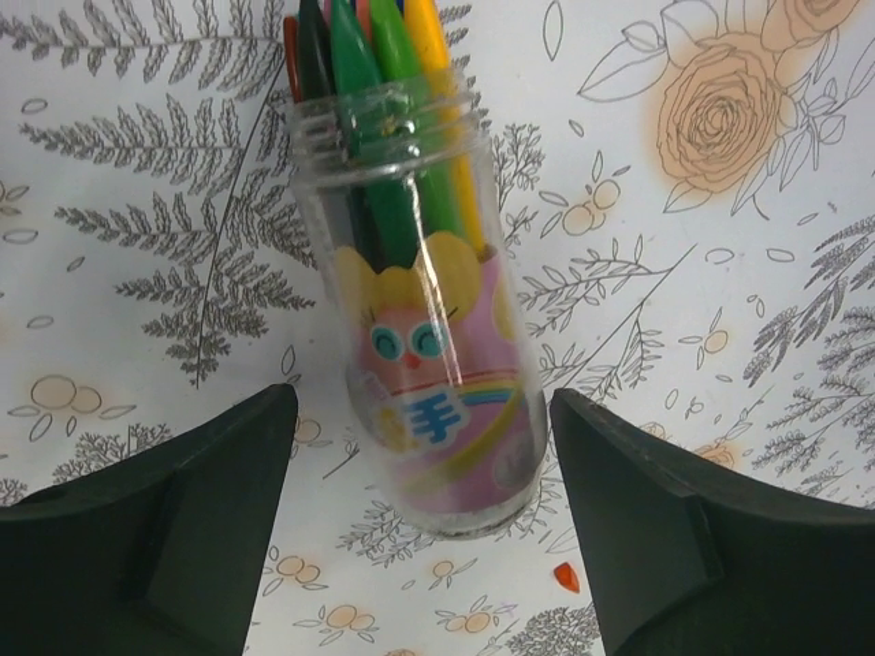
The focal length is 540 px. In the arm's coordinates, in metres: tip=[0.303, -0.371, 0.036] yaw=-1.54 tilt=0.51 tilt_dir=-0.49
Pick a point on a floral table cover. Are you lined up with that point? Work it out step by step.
Floral table cover: at (685, 160)
Where the gripper would land: (421, 397)
Gap right in the picture ~ 0.082 m
Gap up in the picture ~ 0.060 m
Picture right, in the arm's axes = (cos(yaw), sin(yaw)) = (cos(-1.54), sin(-1.54)) = (0.031, -1.000)
Picture up, in the arm's axes = (-sin(yaw), cos(yaw)) = (1.000, 0.031)
Move = gap right * picture right + gap up * picture up = 0.082 * (0.031, -1.000) + 0.060 * (1.000, 0.031) = (0.063, -0.080) m
Goal = tip + move = (0.303, -0.371) + (0.063, -0.080) = (0.366, -0.451) m
Length of the move = sqrt(0.063**2 + (-0.080)**2) = 0.102 m
Lined up (within 0.02 m)? 0.102 >= 0.02, so no
